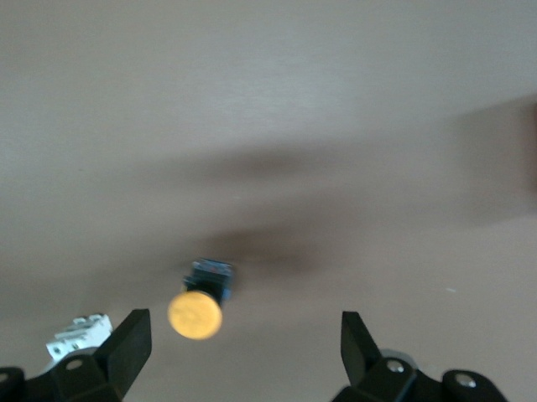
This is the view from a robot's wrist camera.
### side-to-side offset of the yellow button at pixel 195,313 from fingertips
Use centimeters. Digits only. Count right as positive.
-4.6

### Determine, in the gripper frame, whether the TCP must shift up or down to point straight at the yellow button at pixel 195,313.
down

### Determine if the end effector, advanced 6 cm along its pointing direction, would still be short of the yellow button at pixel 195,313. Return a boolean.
True

